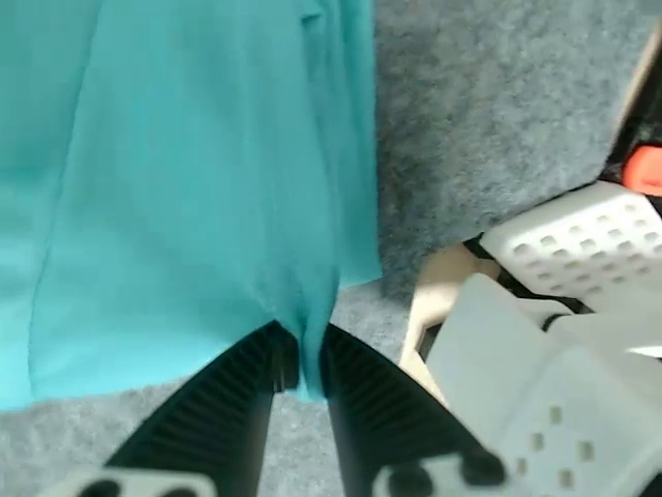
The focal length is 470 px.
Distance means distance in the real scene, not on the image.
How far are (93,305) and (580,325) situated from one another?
0.156 m

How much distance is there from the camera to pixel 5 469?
0.611 feet

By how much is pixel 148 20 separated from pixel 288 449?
17.6 centimetres

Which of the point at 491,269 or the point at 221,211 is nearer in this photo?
the point at 221,211

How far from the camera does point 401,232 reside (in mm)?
174

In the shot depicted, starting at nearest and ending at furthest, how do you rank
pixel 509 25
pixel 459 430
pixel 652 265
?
pixel 459 430, pixel 509 25, pixel 652 265

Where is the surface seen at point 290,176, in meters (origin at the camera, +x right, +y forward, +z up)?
(-0.012, 0.138, 0.022)

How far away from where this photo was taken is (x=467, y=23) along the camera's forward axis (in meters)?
0.148

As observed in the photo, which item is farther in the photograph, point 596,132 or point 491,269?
point 491,269

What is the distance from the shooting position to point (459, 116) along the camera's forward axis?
6.28 inches

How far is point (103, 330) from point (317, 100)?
99mm

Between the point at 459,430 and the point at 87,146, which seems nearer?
the point at 459,430

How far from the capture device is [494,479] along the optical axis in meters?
0.072

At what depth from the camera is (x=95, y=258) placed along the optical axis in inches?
5.63

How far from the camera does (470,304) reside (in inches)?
6.53

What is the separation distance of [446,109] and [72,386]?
0.511ft

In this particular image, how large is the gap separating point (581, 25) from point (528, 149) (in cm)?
4.2

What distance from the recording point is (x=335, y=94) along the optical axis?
0.476ft

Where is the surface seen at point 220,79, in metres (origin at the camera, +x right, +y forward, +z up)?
(-0.030, 0.128, 0.047)

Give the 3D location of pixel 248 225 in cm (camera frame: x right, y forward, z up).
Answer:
(-2.5, 14.4, 0.8)

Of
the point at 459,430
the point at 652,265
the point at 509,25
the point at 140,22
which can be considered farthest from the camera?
the point at 652,265

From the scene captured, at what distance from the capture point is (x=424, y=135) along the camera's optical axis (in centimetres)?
16.0
